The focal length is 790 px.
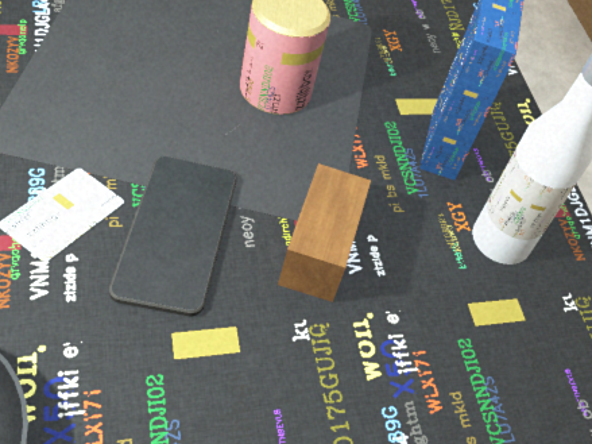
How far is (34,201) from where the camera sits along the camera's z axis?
2.285 ft

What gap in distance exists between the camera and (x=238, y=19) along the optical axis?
885 mm

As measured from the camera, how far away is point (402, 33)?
0.923 metres

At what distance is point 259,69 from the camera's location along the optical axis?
0.764 meters

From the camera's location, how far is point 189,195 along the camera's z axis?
2.353 feet

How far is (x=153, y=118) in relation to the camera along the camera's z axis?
77.6 centimetres

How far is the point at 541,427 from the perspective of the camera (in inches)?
25.28

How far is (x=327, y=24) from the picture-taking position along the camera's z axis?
73.7cm

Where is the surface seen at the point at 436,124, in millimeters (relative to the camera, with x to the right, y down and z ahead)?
(137, -95, 762)

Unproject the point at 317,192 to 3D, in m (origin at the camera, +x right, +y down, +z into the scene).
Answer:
(0.019, -0.026, 0.684)

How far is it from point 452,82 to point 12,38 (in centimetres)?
43.2

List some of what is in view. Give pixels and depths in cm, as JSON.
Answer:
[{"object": "card", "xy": [61, 215], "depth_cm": 69.2}, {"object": "bottle", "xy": [546, 163], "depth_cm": 63.1}, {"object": "phone", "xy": [174, 238], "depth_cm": 68.7}, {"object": "can", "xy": [283, 49], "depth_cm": 73.3}]
